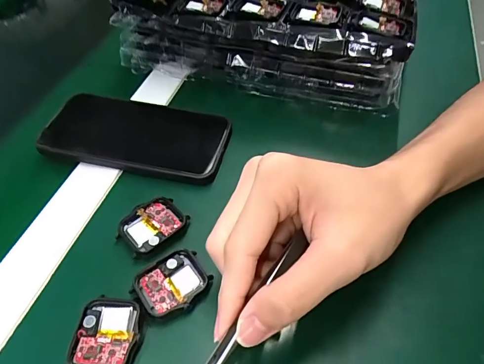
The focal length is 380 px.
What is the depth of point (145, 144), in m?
0.330
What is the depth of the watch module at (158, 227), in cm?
27.6
